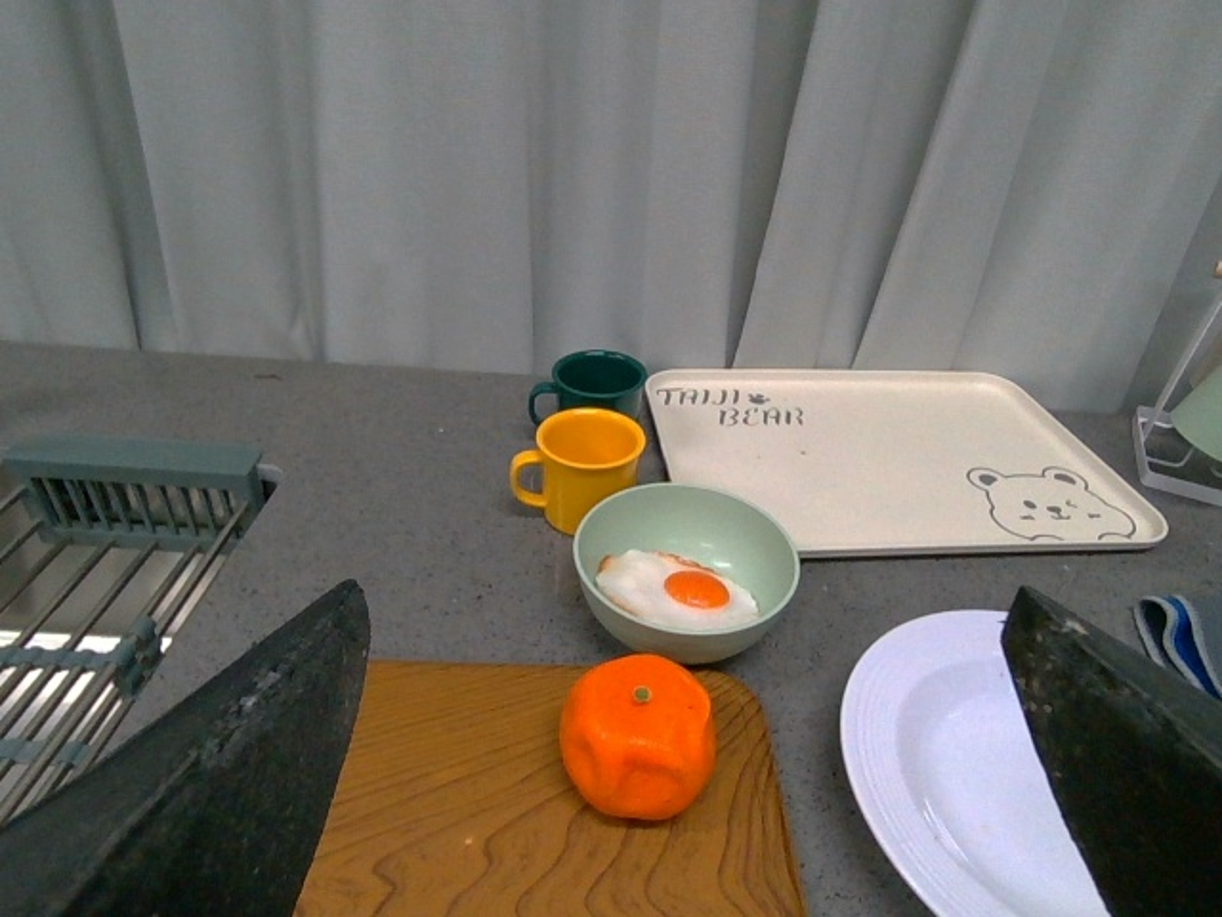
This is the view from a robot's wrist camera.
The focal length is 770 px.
Would the gripper, opening to 0.05 m, be too small for the orange located at (638, 740)? Write 1 for yes and 0 for no.
1
In relation to the wooden board located at (461, 816), is the plate located at (871, 463) right or left in the image?
right
with the wooden board located at (461, 816) as reference, is the plate located at (871, 463) up or down in the image
up
